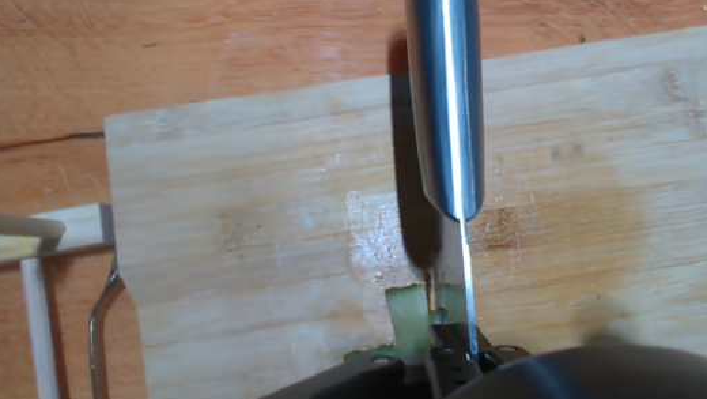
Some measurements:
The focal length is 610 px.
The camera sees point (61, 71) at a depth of 31.8 centimeters.
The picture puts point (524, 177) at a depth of 28.9 centimeters.
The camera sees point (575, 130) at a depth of 29.1 centimeters.
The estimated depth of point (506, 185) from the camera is 28.9 centimeters.
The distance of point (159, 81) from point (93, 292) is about 11.1 centimeters.
